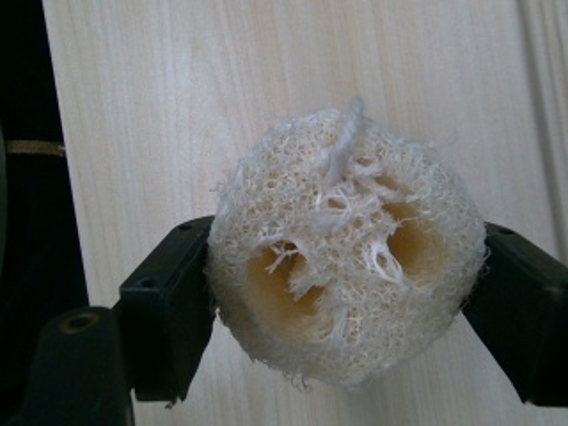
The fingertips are 5.6 cm off the table.
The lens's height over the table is 16.9 cm.
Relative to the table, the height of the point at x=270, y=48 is 0.0 cm.
